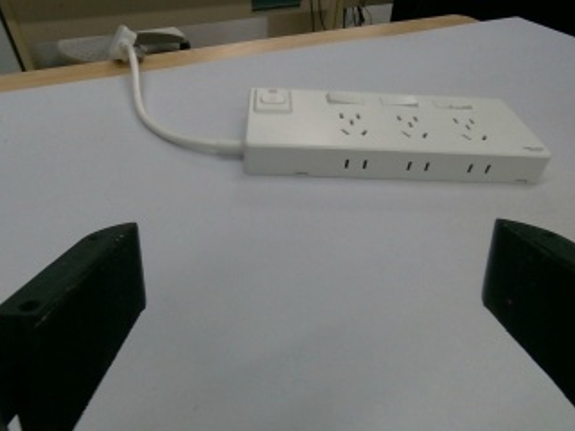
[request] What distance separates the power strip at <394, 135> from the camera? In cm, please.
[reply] 28.0 centimeters
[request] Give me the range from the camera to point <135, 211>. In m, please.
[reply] 0.241 meters
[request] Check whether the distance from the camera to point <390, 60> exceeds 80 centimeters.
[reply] no
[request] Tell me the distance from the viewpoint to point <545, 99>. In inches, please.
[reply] 15.6 inches
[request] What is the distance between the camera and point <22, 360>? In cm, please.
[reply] 5.9 centimeters
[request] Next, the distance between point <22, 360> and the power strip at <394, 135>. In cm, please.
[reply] 26.2 centimeters
